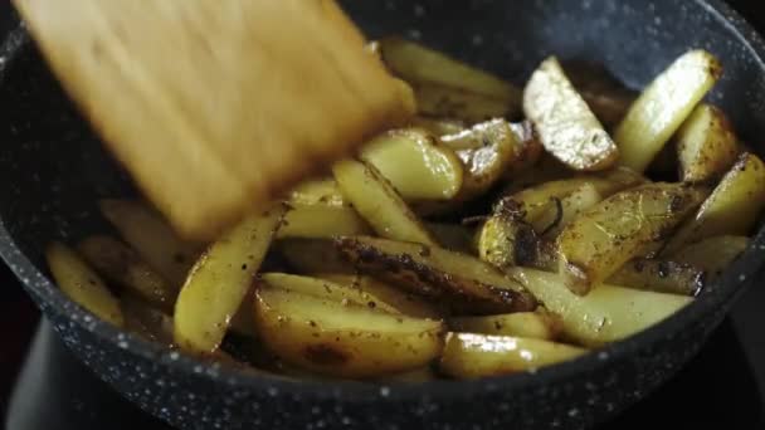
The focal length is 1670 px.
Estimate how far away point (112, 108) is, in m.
0.561
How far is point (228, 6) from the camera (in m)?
0.575
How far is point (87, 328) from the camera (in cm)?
49.3
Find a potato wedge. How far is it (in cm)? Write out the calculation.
Location: (438, 274)
Endpoints: (335, 242), (534, 304)
Apparent size = sqrt((534 - 335)^2 + (304 - 242)^2) = 208 px
Real size: about 6.8 cm
Distance = focal length * real size / apparent size = 1670 * 6.8 / 208 = 54.6 cm
